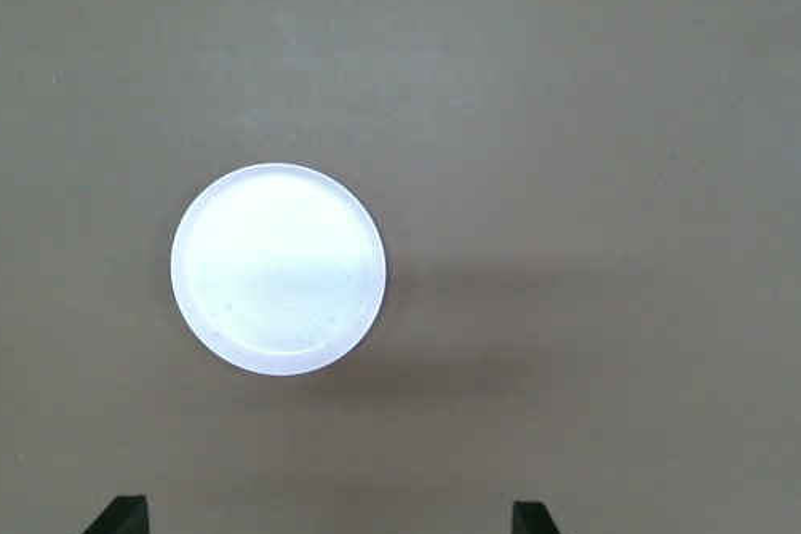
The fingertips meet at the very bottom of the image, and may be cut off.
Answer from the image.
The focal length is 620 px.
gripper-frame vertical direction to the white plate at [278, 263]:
up
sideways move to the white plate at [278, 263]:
7 centimeters left
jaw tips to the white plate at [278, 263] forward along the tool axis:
39 centimeters
